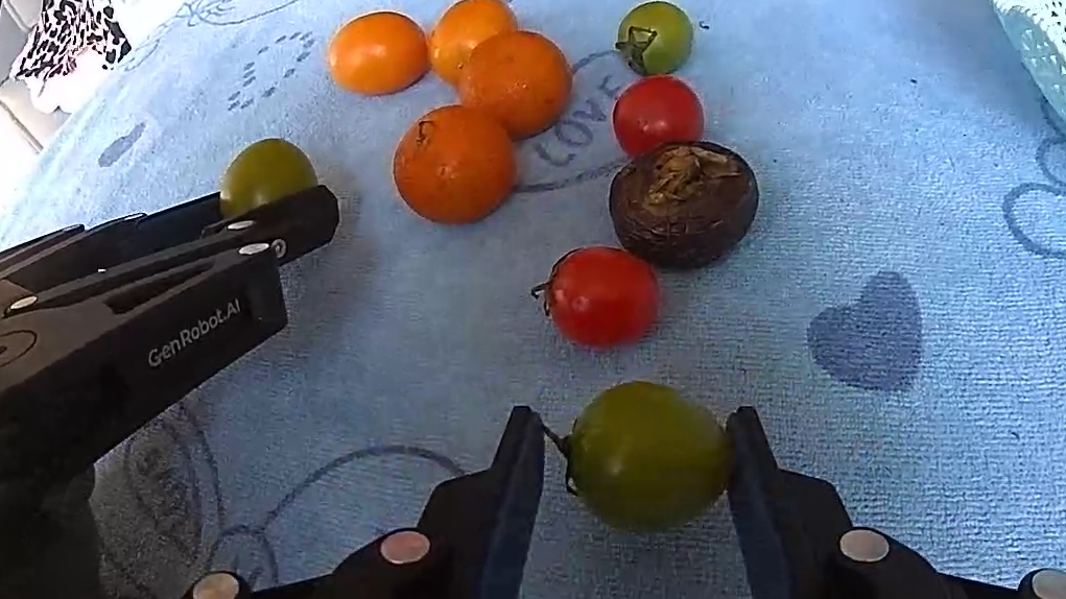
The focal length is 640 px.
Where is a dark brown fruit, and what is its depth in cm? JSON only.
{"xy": [679, 201], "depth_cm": 16.7}
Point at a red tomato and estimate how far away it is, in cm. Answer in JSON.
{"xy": [656, 112], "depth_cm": 19.2}
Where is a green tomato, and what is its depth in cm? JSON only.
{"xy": [644, 451], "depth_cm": 10.6}
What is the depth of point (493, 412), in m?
0.157
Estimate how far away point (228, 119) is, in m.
0.266
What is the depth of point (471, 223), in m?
0.200
